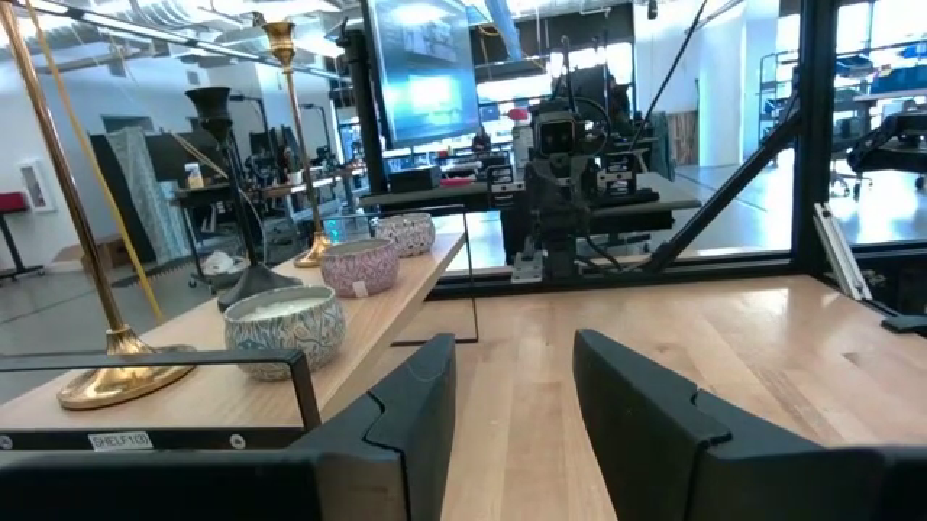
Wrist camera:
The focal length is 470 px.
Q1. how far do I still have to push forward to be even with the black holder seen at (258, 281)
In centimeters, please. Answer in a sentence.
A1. The black holder seen at (258, 281) is 26.1 centimeters ahead.

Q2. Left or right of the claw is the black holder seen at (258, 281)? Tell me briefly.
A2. Should be left.

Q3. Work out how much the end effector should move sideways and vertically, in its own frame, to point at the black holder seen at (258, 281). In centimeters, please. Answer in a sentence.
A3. To line the gripper up with the black holder seen at (258, 281) in its own frame, it should move 18.3 centimeters to the left and 8.9 centimeters down.

